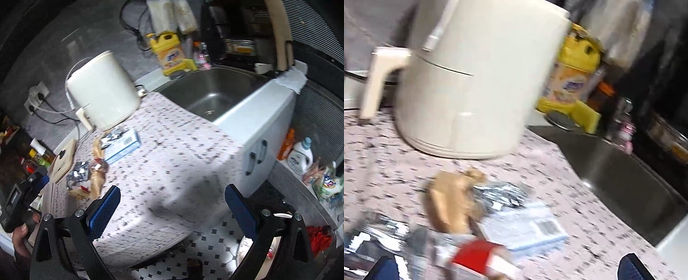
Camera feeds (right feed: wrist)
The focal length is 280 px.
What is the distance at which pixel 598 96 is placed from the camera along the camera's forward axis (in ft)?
2.707

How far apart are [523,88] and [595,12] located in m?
0.416

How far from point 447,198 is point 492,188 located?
5.3 cm

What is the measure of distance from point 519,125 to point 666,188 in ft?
1.496

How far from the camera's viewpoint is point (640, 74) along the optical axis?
77.4 centimetres

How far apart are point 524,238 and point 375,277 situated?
222 millimetres

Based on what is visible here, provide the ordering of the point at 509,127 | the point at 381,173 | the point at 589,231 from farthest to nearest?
the point at 509,127, the point at 589,231, the point at 381,173

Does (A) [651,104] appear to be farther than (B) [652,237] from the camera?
Yes

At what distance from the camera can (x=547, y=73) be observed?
0.400 m

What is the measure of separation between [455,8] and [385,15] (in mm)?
219

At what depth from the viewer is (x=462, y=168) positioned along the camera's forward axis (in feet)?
1.267

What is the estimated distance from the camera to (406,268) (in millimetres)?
208

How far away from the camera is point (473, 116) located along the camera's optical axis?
0.362 meters

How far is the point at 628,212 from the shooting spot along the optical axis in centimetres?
68.3

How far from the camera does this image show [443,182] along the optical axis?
0.290 metres

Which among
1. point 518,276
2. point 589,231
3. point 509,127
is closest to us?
point 518,276

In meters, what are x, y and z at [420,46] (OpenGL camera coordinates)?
(-0.119, 0.124, -0.329)

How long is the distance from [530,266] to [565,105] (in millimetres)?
514

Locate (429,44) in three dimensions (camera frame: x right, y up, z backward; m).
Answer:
(-0.093, 0.107, -0.282)

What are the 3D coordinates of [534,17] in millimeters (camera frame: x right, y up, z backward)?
(24, 151, -316)

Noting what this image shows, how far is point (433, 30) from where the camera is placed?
0.914 ft

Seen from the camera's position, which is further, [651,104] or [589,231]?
[651,104]

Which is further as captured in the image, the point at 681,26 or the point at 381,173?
the point at 681,26
